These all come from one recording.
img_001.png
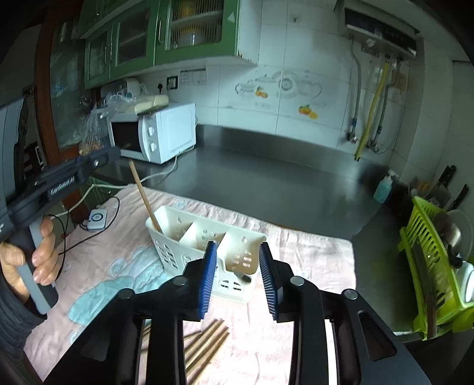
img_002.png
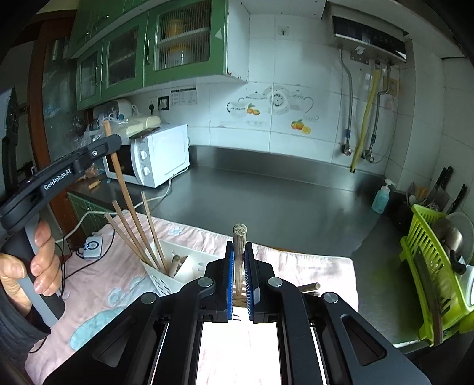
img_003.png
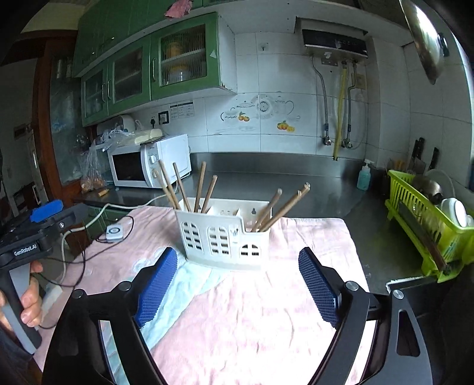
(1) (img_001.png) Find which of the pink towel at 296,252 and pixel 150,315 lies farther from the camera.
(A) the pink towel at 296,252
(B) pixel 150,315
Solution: (A) the pink towel at 296,252
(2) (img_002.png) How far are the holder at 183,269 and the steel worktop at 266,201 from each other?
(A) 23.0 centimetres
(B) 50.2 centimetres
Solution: (B) 50.2 centimetres
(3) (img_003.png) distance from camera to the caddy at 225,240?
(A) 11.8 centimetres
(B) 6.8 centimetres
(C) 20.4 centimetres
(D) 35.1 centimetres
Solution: (D) 35.1 centimetres
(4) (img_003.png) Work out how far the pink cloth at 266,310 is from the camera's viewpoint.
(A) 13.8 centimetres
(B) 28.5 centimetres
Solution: (B) 28.5 centimetres
